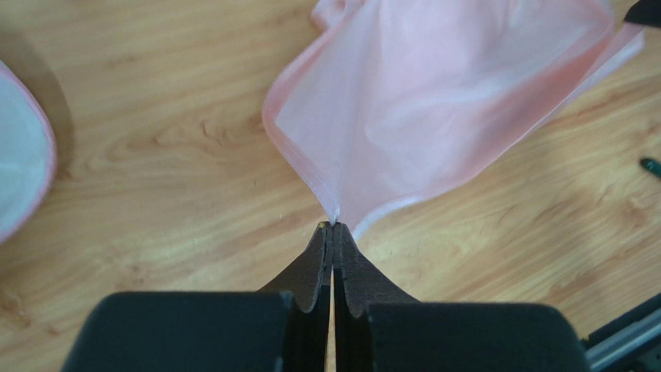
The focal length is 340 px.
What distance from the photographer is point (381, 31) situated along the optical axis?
31.1 centimetres

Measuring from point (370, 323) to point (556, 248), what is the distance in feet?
1.424

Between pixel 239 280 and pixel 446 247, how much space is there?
20.9cm

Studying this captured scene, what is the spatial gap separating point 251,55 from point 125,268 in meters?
0.213

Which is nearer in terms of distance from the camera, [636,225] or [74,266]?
[74,266]

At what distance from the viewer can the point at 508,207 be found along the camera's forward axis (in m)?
0.365

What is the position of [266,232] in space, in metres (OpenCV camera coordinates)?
(-0.063, 0.039, 0.307)

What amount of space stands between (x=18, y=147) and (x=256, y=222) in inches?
6.88

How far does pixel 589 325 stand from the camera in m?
0.401

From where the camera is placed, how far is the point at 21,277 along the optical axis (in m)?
0.264

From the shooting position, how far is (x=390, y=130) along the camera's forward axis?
0.327 m

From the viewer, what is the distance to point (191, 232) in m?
0.292

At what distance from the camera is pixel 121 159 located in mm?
276

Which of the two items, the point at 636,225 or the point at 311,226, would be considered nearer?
the point at 311,226

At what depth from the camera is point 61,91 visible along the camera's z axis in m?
0.263

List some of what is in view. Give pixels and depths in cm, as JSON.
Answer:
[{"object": "napkin", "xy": [435, 101], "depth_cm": 33.3}]

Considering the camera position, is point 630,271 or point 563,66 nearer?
point 563,66

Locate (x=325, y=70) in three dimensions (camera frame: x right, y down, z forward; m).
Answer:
(-0.009, -0.109, 0.306)
